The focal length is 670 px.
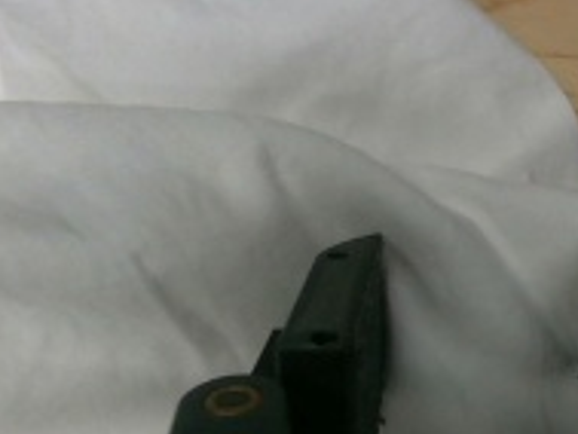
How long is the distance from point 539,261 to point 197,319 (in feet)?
0.169

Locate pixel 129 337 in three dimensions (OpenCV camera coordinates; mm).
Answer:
(-23, 18, 102)

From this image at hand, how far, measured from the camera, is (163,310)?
10.3 centimetres

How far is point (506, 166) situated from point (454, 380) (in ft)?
0.124

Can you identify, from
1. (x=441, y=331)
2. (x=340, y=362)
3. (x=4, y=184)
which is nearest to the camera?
(x=340, y=362)

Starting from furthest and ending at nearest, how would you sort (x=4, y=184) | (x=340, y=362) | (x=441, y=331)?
(x=4, y=184), (x=441, y=331), (x=340, y=362)

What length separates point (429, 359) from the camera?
92 mm

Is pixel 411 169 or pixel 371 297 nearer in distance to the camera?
pixel 371 297

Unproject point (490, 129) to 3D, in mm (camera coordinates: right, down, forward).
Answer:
(35, -15, 111)

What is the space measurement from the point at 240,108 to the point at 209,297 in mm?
37

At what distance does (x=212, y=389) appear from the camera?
0.233ft

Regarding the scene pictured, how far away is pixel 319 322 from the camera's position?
0.248 feet

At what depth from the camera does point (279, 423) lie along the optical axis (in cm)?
6.4

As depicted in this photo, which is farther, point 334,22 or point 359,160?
point 334,22

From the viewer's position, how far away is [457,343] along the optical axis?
92mm

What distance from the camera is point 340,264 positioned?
9.0 centimetres

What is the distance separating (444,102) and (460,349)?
1.82 inches

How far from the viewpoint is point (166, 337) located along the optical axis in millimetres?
101

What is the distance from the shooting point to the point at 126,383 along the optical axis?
10.0 centimetres

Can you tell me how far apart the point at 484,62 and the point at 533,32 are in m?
0.025

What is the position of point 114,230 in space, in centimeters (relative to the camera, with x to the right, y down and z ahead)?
(-2.6, 0.2, 10.8)

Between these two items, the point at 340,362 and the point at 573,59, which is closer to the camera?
the point at 340,362

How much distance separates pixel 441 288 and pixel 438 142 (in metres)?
0.029
